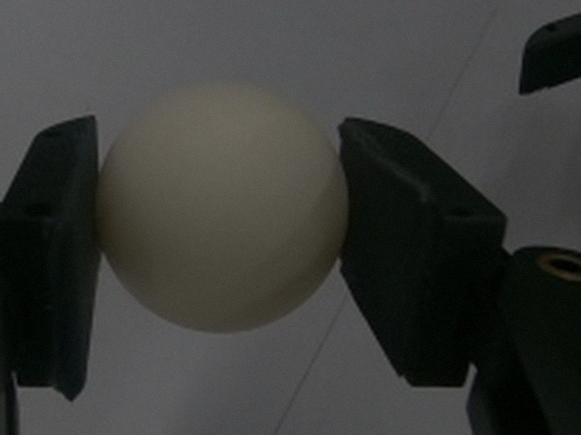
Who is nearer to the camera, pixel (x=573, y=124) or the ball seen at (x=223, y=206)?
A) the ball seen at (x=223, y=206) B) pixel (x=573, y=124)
A
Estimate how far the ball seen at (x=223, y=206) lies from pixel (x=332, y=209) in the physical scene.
2.0 centimetres
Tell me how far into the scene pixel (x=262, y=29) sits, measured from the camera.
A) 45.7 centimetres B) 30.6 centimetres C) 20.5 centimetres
B
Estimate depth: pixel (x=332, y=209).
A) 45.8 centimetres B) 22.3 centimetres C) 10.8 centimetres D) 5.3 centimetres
C
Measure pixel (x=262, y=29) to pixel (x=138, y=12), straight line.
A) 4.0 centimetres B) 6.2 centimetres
B
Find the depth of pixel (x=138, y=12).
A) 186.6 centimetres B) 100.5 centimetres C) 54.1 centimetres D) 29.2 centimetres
D
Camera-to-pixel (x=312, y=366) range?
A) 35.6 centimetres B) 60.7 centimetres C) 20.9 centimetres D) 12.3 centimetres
C
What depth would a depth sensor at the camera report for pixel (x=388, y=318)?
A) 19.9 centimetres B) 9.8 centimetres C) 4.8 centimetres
B
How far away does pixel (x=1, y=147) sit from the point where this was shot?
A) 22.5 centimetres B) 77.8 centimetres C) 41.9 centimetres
A
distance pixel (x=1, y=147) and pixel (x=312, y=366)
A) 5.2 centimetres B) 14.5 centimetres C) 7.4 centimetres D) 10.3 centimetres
B
